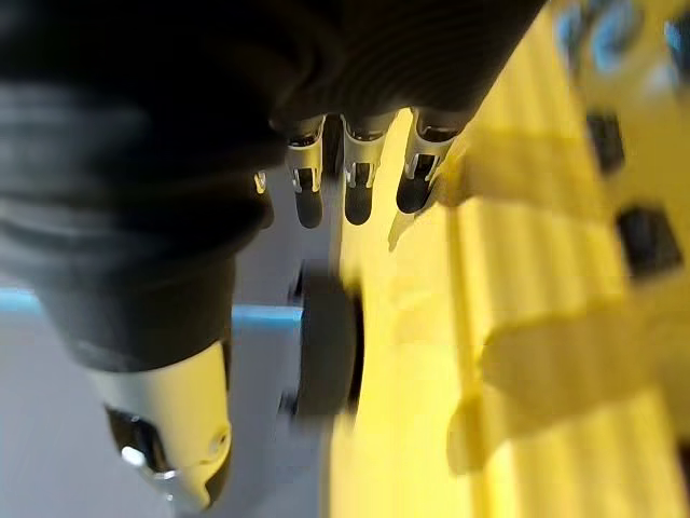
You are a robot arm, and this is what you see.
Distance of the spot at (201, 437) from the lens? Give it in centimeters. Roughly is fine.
It's about 10 centimeters away.
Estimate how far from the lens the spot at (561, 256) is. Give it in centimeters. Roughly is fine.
I'd say 10 centimeters.
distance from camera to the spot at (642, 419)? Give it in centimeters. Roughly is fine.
About 17 centimeters.
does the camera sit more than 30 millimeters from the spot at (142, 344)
yes
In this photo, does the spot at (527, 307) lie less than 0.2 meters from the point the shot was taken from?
yes
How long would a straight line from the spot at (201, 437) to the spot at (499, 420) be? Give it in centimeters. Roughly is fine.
roughly 14 centimeters
